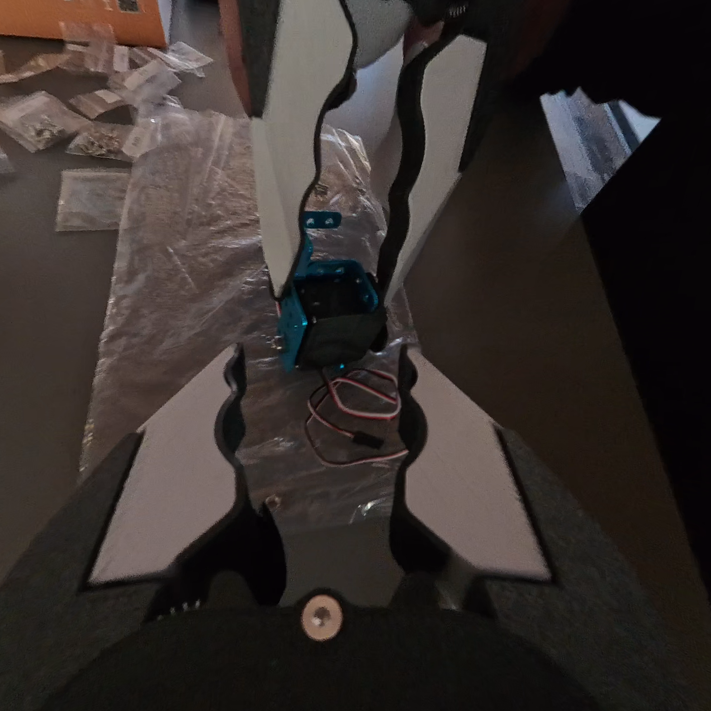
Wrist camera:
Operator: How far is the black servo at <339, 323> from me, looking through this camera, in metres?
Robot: 0.159
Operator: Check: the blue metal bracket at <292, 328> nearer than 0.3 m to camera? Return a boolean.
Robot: True
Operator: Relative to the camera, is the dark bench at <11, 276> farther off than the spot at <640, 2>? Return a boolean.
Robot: False
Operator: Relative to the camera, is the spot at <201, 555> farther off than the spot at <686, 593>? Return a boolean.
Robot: False
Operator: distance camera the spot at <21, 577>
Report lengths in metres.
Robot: 0.053
